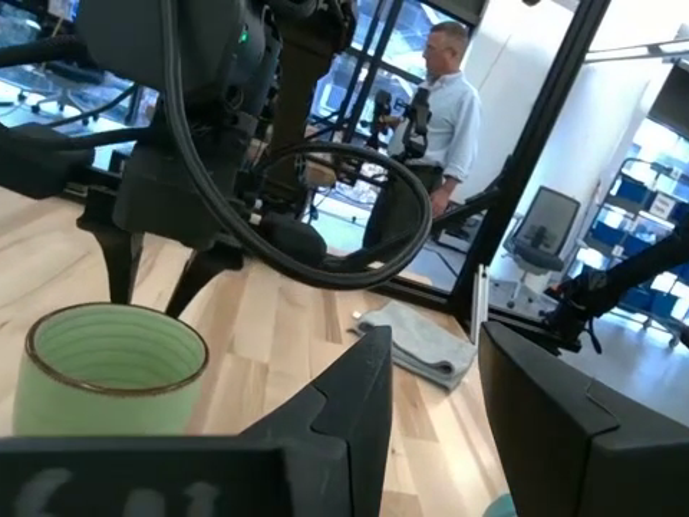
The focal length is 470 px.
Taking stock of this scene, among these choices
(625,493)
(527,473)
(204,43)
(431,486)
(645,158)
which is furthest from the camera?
(645,158)

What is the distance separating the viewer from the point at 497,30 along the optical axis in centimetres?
398.9

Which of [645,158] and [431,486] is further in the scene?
[645,158]

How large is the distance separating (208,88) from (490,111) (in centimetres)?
427.1

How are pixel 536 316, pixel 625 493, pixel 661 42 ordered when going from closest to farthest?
1. pixel 625 493
2. pixel 536 316
3. pixel 661 42

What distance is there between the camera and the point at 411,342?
611mm

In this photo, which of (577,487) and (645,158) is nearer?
(577,487)

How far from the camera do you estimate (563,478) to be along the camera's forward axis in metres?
0.062

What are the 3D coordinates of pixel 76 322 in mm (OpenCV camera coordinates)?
(-147, 36, 271)

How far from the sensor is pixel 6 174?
0.242 metres

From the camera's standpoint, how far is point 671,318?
14.615 feet

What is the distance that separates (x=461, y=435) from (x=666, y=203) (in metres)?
4.989

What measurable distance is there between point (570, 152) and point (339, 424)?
4699 mm

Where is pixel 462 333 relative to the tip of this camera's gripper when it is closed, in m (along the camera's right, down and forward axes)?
(0.175, 0.105, 0.646)

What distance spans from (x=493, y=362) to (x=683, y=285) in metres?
5.524

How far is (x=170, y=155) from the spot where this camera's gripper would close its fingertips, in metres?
0.171

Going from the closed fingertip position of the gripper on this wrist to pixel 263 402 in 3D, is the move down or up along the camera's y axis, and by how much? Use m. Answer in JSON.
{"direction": "down", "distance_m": 0.109}

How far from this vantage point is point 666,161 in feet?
14.103

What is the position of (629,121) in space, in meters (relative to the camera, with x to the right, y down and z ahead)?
(2.643, -1.276, 4.061)

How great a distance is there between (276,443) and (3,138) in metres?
0.264

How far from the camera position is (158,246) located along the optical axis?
2.162 feet

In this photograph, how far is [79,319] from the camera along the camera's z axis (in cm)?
27.2

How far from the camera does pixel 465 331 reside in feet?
2.538

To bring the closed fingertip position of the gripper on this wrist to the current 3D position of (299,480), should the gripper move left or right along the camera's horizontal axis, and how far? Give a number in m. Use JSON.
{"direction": "left", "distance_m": 0.025}

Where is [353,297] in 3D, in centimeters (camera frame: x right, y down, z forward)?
(1.6, 6.2, 73.6)

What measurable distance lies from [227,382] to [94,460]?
1.360ft

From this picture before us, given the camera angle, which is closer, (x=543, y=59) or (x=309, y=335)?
(x=309, y=335)
